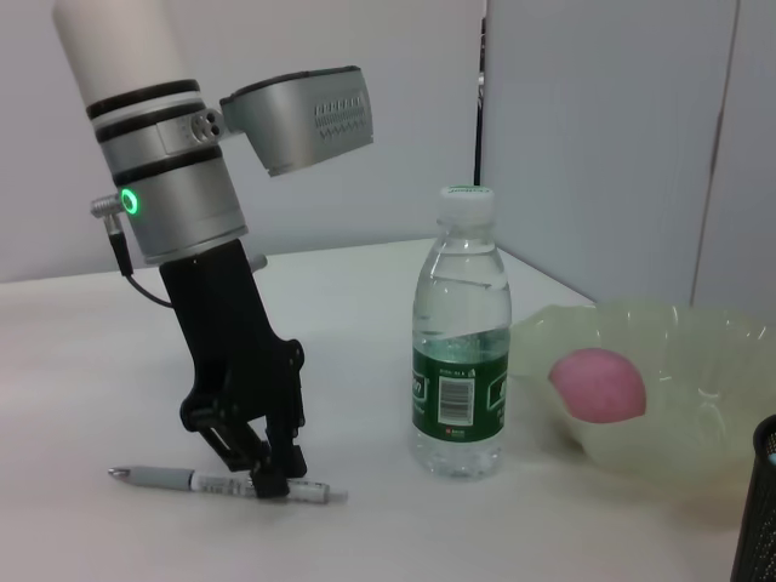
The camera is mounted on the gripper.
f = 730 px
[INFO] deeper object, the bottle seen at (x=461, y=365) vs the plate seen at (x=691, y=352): the plate
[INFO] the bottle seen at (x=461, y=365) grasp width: 0.058 metres
